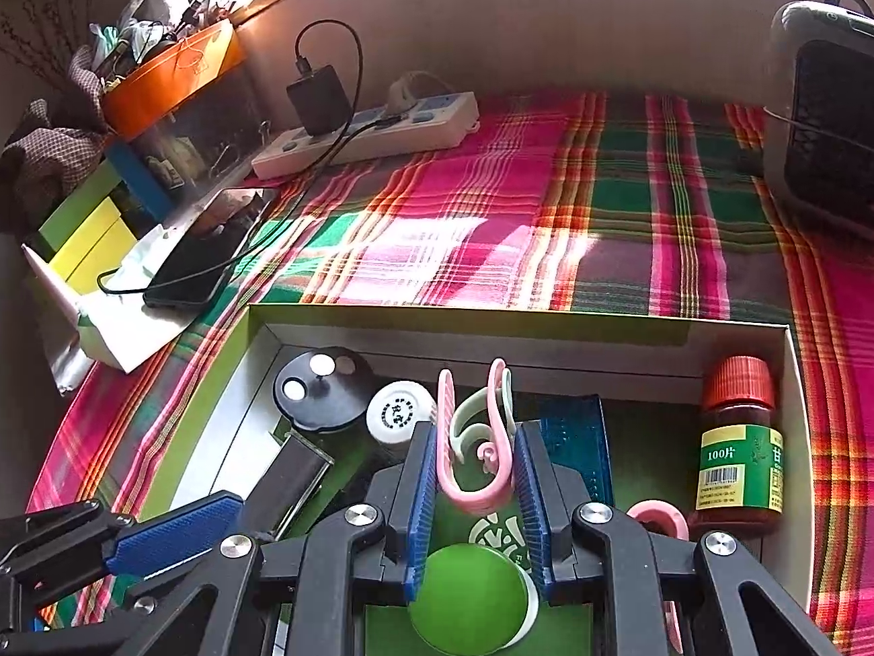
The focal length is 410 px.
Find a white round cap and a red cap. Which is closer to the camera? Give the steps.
White round cap: pixel (399, 412), depth ~ 15.0 cm
Red cap: pixel (739, 384), depth ~ 11.2 cm
Compare the depths: 11.2 < 15.0
Closer to the camera: red cap
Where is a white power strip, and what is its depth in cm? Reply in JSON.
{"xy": [368, 140], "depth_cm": 34.2}
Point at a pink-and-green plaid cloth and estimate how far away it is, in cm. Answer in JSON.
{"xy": [509, 204], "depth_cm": 25.4}
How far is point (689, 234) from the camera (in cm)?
20.2
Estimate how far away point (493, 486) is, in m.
0.110
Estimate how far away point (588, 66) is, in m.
0.336
